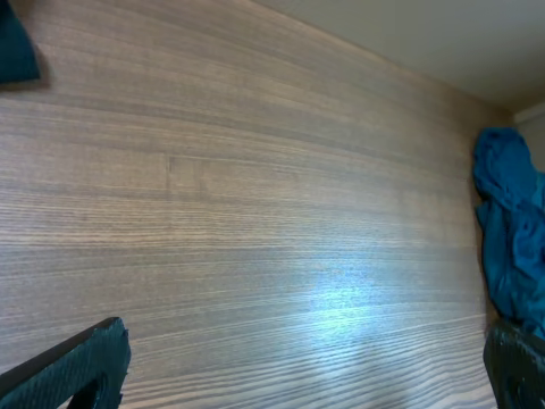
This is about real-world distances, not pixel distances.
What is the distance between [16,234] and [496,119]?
3.286 ft

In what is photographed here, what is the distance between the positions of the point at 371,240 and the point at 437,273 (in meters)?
0.15

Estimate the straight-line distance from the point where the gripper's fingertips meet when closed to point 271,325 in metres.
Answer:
0.33

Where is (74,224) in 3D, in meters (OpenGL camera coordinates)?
(-0.176, -0.018, -0.347)

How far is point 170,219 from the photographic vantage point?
391 millimetres

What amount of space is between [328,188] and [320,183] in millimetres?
14

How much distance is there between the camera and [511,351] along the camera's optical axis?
7.7 cm

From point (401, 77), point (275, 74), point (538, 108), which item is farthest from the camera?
point (538, 108)

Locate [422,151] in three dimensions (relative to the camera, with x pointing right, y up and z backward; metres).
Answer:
(0.283, 0.099, -0.668)

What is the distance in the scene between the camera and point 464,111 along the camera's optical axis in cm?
81.0

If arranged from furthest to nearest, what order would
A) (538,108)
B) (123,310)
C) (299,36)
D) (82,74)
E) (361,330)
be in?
1. (538,108)
2. (299,36)
3. (361,330)
4. (82,74)
5. (123,310)

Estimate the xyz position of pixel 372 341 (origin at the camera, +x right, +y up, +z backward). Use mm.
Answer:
(132, -179, -469)

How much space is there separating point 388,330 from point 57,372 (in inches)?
18.97

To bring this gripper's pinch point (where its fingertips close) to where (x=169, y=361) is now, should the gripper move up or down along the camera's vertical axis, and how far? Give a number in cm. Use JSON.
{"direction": "down", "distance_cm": 11.1}

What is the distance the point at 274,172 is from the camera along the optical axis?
0.48 meters

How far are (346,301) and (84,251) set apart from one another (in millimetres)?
302

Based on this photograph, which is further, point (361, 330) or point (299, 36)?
point (299, 36)

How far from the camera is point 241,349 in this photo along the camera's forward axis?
38.3 cm

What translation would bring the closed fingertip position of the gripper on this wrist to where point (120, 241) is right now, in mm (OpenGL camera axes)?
(-150, -1, -267)

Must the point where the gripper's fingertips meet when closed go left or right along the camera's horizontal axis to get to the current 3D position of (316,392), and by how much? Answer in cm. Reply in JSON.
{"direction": "right", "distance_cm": 4.1}

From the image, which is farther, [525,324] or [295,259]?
[525,324]

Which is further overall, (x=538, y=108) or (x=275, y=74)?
(x=538, y=108)

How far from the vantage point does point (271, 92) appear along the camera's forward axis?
52.0 cm

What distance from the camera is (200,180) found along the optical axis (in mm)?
423

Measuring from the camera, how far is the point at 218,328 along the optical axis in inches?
14.89

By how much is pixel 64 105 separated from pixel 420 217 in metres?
0.52

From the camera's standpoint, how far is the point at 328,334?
43.9cm
